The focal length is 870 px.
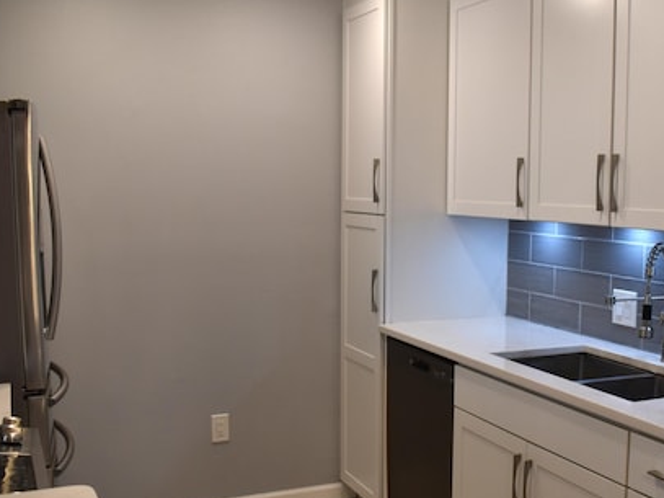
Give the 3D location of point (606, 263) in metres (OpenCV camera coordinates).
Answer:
(0.97, 0.05, 3.05)

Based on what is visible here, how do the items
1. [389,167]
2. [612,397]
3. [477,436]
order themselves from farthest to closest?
[389,167] → [477,436] → [612,397]

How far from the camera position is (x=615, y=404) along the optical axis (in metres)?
2.18

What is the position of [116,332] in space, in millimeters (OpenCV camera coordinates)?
(-862, 334, 3535)

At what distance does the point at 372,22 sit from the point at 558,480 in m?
1.94

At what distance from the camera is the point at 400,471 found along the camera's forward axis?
3363 mm

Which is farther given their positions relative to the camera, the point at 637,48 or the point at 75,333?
the point at 75,333

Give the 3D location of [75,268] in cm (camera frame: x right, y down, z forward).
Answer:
(-100, 8, 346)

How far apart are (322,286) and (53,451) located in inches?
55.0

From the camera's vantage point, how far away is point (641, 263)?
113 inches

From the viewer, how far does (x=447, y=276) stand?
139 inches

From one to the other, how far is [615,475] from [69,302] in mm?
2207

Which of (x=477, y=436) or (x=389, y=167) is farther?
(x=389, y=167)

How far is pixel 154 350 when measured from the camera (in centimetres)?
360

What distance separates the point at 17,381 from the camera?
2447mm

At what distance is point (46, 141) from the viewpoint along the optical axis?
3.39 metres

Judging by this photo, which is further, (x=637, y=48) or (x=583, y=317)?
(x=583, y=317)

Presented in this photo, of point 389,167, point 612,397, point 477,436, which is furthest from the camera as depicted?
point 389,167

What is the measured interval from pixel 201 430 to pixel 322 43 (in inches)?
67.7

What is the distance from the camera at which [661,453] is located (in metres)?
2.00

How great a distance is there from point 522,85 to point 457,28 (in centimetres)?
50

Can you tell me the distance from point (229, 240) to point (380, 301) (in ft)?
2.32

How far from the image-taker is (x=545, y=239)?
3.39 meters
